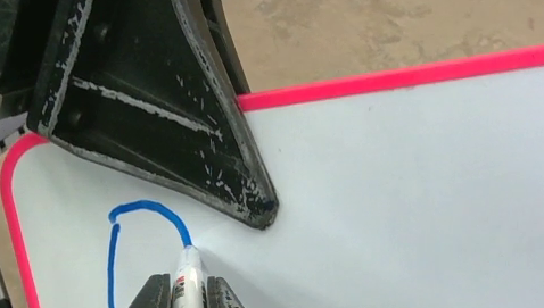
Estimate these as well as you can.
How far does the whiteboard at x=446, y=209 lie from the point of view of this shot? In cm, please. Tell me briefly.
The camera sees the whiteboard at x=446, y=209 at a depth of 15.5 cm.
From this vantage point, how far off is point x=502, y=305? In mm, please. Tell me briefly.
Point x=502, y=305 sits 156 mm from the camera.
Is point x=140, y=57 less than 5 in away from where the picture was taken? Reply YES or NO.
NO
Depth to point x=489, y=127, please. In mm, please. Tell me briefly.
The camera sees point x=489, y=127 at a depth of 150 mm.
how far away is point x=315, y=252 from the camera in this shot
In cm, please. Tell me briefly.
Point x=315, y=252 lies at roughly 16.4 cm from the camera.
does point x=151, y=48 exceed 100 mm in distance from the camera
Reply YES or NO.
YES
